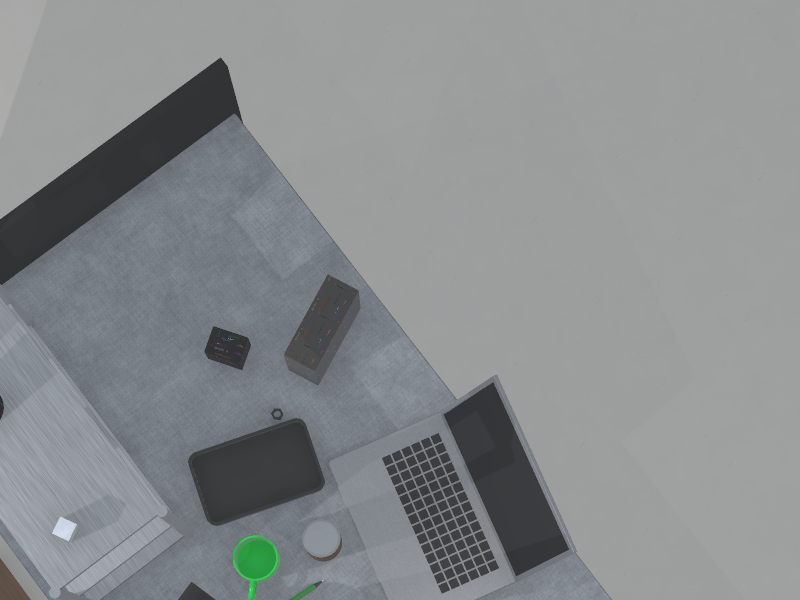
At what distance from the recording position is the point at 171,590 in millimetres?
4240

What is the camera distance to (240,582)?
4.243 metres

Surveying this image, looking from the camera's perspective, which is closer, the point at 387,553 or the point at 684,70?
the point at 387,553

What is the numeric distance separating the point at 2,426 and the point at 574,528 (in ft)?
4.830

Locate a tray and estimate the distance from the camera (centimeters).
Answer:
(256, 472), 427.3 centimeters

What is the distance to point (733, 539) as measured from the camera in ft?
15.954

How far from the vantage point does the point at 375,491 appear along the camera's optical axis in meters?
4.258

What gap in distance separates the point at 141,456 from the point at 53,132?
3.270 feet

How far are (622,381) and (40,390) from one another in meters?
1.508

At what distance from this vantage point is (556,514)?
13.365ft

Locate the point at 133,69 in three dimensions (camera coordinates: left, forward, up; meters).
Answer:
(0.560, 5.030, 0.484)

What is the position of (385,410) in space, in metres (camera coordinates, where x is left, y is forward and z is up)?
(0.026, 4.294, -0.198)

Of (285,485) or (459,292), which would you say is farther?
(459,292)

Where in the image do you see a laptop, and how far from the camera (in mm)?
[453,502], 4253 mm

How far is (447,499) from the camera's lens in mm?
4254

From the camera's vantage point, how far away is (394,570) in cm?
423.4

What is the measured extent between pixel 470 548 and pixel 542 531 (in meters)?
0.175

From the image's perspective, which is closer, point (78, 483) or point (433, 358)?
point (78, 483)

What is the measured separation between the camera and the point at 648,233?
4.970m
